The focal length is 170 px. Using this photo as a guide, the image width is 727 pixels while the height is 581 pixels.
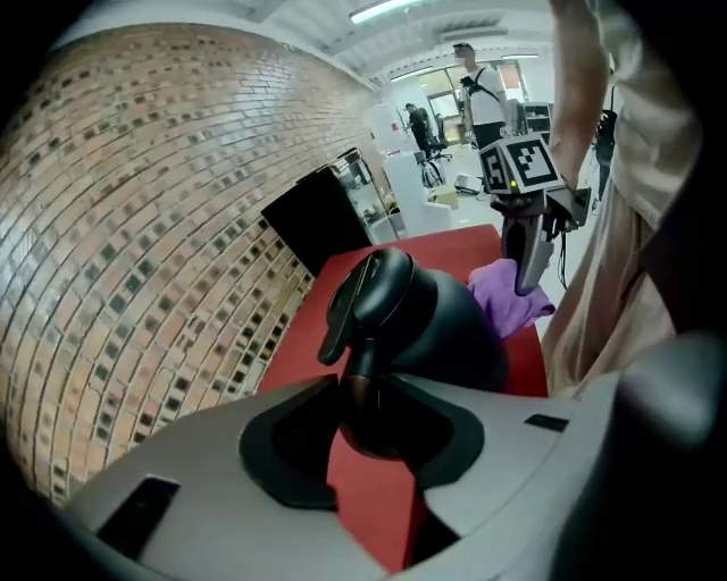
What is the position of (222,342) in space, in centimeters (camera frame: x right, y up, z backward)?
(-49.4, -21.0, -50.8)

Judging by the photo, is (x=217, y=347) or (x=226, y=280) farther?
(x=226, y=280)

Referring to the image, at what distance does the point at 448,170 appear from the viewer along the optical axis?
2802 millimetres

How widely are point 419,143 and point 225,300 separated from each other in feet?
15.88

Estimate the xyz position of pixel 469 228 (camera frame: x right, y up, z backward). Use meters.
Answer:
(0.334, 0.168, -0.450)

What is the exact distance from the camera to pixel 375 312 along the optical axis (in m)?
0.10

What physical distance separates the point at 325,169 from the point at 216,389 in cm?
84.7

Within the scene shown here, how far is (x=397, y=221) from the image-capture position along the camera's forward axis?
1888 mm

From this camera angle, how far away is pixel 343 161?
21.96 inches

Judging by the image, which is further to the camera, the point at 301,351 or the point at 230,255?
the point at 230,255

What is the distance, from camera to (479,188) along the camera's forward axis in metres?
2.03

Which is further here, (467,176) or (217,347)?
(467,176)

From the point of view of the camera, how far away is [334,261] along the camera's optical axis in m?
0.66

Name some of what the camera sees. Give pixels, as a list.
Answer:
- kettle (426, 317)

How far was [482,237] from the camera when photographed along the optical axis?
40.4cm

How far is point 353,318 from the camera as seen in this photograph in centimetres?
10.2

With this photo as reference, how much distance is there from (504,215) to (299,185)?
1.964 feet

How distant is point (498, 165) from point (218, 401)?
3.073 feet
